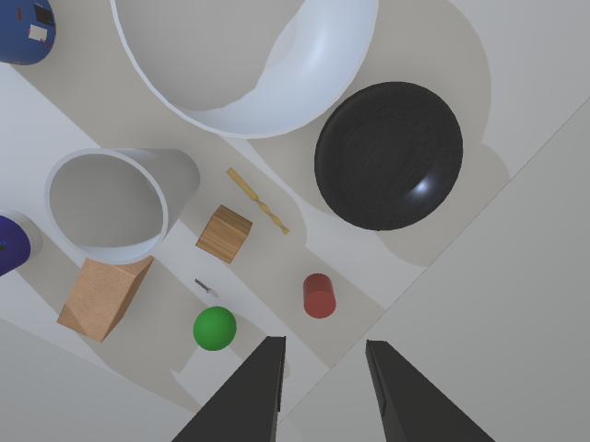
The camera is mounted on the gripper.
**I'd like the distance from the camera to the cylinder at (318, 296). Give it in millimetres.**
around 289 mm

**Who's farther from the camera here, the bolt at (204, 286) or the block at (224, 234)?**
the bolt

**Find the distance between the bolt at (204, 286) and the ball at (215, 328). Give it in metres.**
around 0.046 m

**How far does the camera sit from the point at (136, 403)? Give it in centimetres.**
around 158.9 cm

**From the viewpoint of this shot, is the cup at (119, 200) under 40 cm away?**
yes

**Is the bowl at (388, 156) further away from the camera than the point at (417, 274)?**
no

